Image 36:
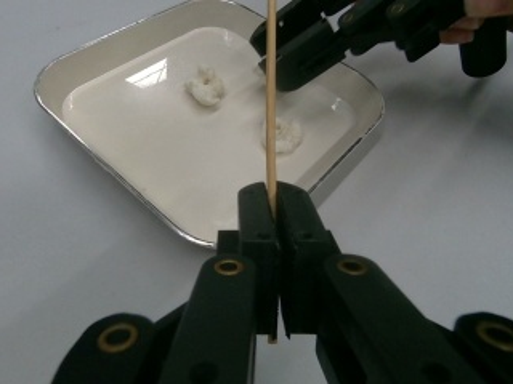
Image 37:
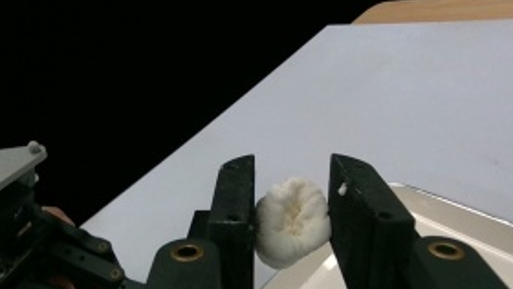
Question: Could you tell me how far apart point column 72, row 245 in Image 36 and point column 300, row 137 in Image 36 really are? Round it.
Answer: 13 centimetres

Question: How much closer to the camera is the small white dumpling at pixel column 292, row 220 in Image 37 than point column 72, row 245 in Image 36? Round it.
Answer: 6 centimetres

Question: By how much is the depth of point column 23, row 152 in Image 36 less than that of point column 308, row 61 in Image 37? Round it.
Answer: 39 centimetres

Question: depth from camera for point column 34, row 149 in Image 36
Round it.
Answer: 17 centimetres

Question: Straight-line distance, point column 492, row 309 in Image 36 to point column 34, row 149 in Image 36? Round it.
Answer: 23 centimetres

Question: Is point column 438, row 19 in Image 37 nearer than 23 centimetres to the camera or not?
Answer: No

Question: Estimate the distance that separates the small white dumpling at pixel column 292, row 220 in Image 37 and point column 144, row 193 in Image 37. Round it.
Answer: 44 centimetres

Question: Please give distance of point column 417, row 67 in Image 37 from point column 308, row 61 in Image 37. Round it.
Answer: 18 centimetres

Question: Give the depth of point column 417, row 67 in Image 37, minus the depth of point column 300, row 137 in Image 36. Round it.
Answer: 21 centimetres

